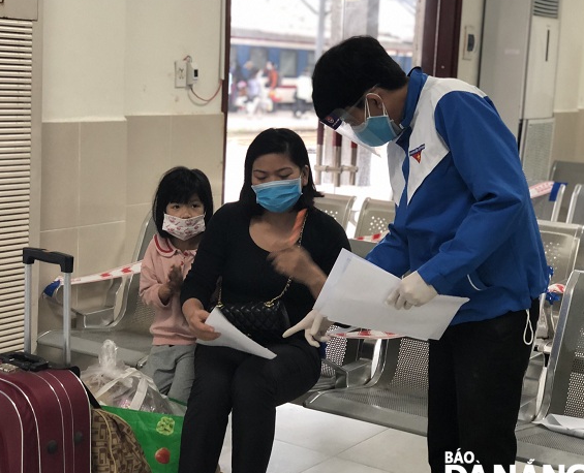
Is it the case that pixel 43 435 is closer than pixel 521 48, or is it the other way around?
pixel 43 435

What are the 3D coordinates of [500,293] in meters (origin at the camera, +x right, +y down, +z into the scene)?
(0.52, 0.14, 2.32)

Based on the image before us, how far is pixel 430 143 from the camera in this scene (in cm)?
233

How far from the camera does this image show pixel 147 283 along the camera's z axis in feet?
11.7

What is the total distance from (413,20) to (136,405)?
5.27m

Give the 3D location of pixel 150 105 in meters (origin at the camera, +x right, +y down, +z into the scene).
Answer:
(-0.76, -0.70, 5.00)

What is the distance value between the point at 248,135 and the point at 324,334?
3272 mm

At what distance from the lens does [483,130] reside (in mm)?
2237

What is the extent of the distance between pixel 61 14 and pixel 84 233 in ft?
3.44

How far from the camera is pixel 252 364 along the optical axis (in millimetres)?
3123

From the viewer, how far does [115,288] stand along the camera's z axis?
4.71m

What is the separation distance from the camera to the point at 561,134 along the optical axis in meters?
9.46

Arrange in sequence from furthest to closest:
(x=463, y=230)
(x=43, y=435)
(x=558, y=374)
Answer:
(x=558, y=374), (x=43, y=435), (x=463, y=230)

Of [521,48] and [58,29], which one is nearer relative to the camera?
[58,29]

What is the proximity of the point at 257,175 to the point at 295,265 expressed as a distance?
1.81ft

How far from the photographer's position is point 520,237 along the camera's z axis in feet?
7.57

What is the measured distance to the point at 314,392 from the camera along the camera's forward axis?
135 inches

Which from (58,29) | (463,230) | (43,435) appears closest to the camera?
(463,230)

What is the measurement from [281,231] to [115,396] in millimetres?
807

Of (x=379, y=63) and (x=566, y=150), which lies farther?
(x=566, y=150)

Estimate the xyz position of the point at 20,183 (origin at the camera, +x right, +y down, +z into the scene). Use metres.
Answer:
(-1.21, -0.24, 4.12)

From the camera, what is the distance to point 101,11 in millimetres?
4481

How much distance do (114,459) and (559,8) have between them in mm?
6797
